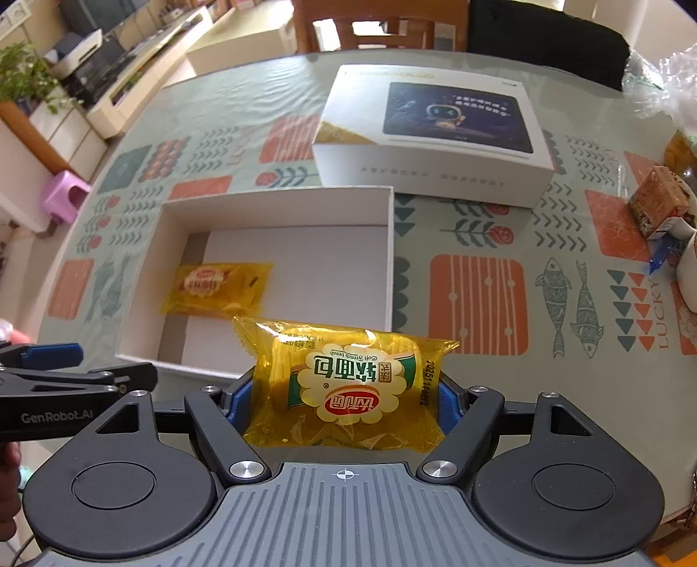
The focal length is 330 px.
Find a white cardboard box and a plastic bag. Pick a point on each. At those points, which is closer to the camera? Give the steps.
White cardboard box: at (439, 132), depth ≈ 28.6 cm
Plastic bag: at (337, 386), depth ≈ 10.6 cm
Comparison: 10.6 < 28.6
Closer: plastic bag
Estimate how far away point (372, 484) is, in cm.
5.3
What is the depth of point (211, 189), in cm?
39.1
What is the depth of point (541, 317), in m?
0.275
